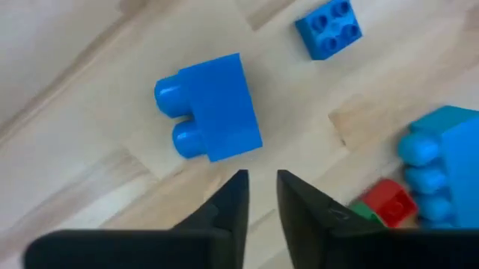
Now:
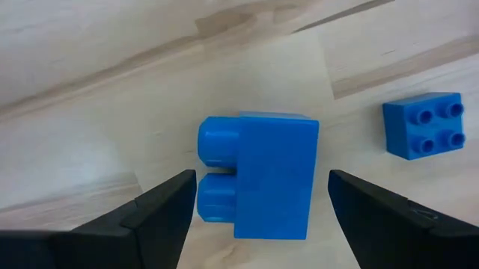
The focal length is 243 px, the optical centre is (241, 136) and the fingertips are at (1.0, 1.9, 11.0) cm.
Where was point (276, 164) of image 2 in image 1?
[219, 98]
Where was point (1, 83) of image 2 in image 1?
out of view
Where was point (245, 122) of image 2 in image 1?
[184, 75]
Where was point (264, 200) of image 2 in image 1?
[220, 127]
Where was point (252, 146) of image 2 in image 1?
[196, 91]
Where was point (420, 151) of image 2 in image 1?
[328, 50]
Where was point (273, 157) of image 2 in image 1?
[215, 93]
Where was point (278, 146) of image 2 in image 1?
[215, 83]
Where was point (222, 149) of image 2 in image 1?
[177, 102]
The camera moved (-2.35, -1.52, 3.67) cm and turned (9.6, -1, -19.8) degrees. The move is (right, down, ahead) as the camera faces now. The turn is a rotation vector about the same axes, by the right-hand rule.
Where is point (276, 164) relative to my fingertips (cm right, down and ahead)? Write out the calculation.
In image 1: (219, 98)
Lens distortion: small
Corrected for the turn = (219, 98) rotated by (-9.6, 1, 19.8) degrees = (231, 134)
Disparity in x = 231 − 276 = -45 px
Pixels from centre = 231 − 241 = -10 px
Depth = (focal length × move right − pixels from centre × move ahead) / disparity = (243 × (-2.35) − (-10) × 3.67) / (-45) = (-571.05 − (-36.7)) / (-45) = -534.35 / (-45) = 11.9 cm
Right of the camera = (x − centre x) × depth / focal length = (276 − 241) × 11.9 / 243 = 1.7 cm
Down from the camera = (y − centre y) × depth / focal length = (164 − 136) × 11.9 / 243 = 1.4 cm
Offset = (right, down, depth) − fingertips = (1.7, 1.4, 11.9) − (1.0, 1.9, 11.0) = (0.7, -0.5, 0.9) cm
Would closing now pinch that exact spot? maybe
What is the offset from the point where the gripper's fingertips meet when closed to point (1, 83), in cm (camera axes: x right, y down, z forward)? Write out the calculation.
In image 1: out of view, so can't triangulate
Estimated depth ≈ 13.3 cm
Right of the camera ≈ -13.3 cm
Down from the camera ≈ -3.0 cm
Offset = (right, down, depth) − fingertips = (-13.3, -3.0, 13.3) − (1.0, 1.9, 11.0) = (-14.3, -4.9, 2.3) cm
Would closing now pinch that exact spot? no
